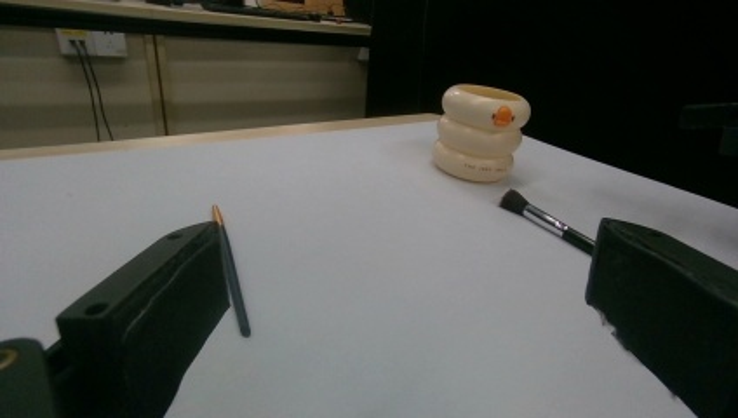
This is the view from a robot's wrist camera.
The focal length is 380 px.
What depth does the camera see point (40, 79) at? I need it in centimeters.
113cm

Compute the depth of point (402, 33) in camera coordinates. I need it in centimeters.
143cm

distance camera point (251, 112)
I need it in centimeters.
162cm

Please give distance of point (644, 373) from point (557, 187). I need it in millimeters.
288mm

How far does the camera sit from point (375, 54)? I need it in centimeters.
143cm

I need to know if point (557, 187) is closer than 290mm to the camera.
No

